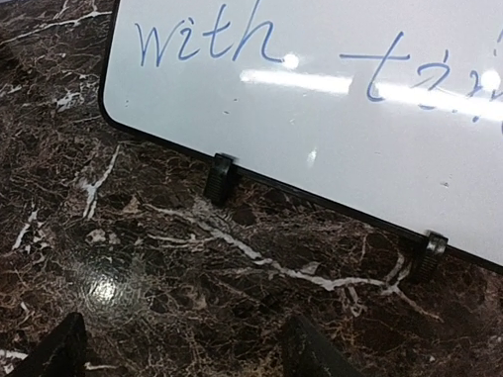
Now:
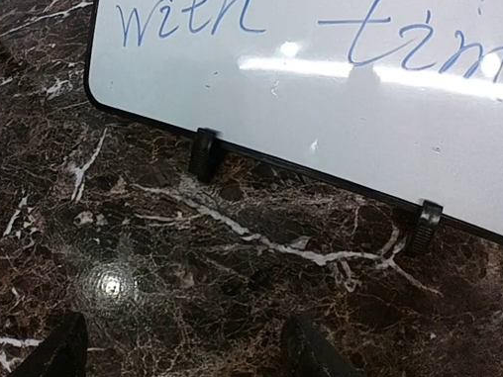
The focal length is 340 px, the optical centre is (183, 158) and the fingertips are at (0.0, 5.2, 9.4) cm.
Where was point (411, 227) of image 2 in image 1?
[416, 255]
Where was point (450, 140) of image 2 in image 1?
[458, 175]
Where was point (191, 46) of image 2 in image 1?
[211, 70]
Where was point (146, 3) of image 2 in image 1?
[166, 23]
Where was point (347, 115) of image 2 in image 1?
[361, 148]
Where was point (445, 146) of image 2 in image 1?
[453, 182]
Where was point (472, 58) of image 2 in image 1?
[485, 98]
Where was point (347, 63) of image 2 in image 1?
[365, 98]
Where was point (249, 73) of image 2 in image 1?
[268, 102]
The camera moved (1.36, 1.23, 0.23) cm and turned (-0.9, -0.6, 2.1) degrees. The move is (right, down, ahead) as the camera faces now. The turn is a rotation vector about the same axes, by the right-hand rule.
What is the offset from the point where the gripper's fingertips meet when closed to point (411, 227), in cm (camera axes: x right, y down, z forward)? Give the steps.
Same point in image 1: (416, 255)
Lens distortion: too large to triangulate
Depth by eye ≈ 18.7 cm
Right of the camera ≈ 15.1 cm
Down from the camera ≈ 4.6 cm
From the fingertips = (right, down, depth) − fingertips = (15.1, 4.6, 18.7) − (0.0, 5.2, 9.4) = (15.1, -0.6, 9.3) cm
Between the fingers? no
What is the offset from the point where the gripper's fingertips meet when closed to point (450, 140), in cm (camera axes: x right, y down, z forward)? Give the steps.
Same point in image 1: (458, 175)
Lens distortion: too large to triangulate
Depth by eye ≈ 15.0 cm
Right of the camera ≈ 15.0 cm
Down from the camera ≈ -1.0 cm
From the fingertips = (right, down, depth) − fingertips = (15.0, -1.0, 15.0) − (0.0, 5.2, 9.4) = (15.0, -6.2, 5.6) cm
Between the fingers? no
